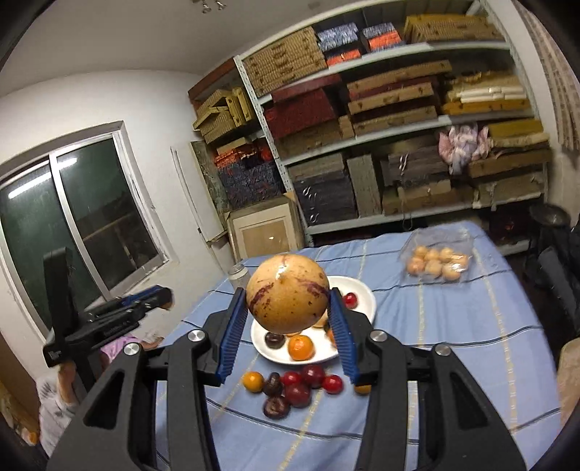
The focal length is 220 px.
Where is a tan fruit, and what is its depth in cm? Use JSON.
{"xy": [286, 291], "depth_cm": 10.2}
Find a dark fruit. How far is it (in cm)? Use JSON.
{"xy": [276, 408], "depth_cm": 26.5}
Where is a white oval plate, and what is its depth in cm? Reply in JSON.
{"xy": [347, 285], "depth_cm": 48.9}
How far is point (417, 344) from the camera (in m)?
0.294
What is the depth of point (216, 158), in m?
1.770
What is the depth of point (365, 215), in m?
1.422
